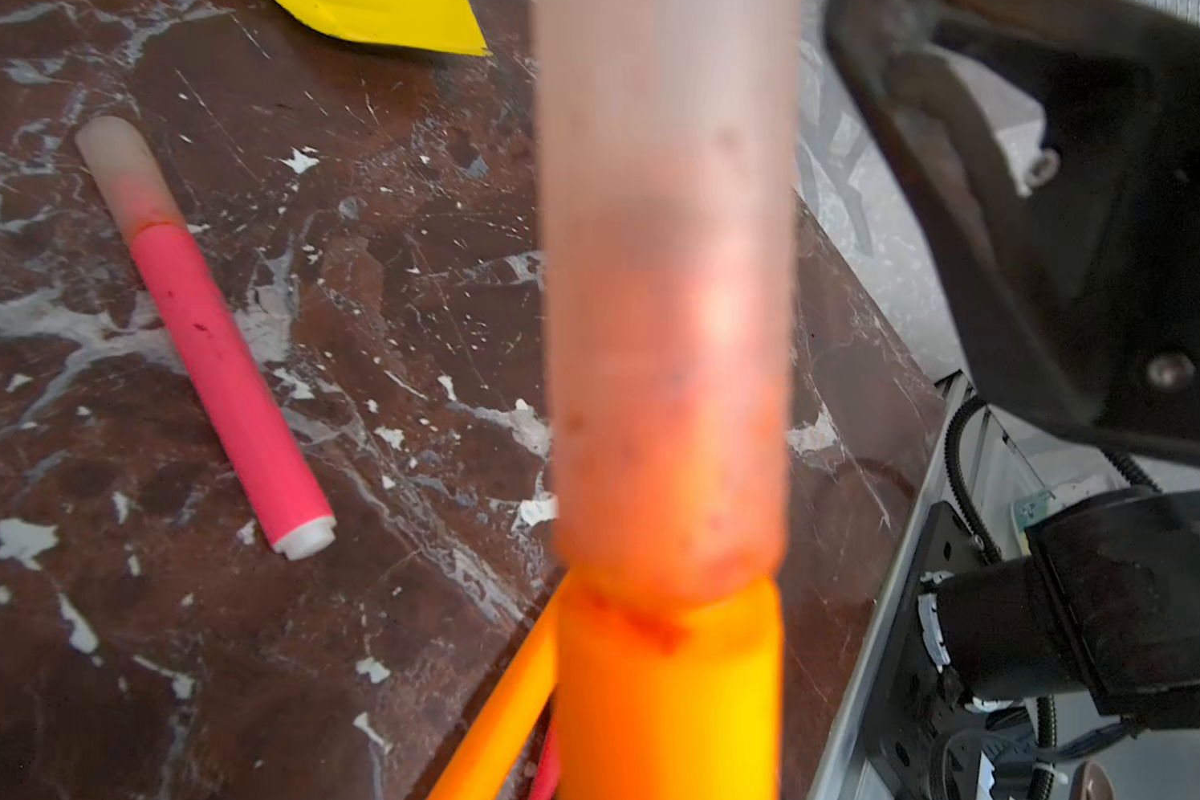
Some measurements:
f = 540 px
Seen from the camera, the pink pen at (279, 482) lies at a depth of 14.8 centimetres.
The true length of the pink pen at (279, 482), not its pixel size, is 13.8 centimetres.
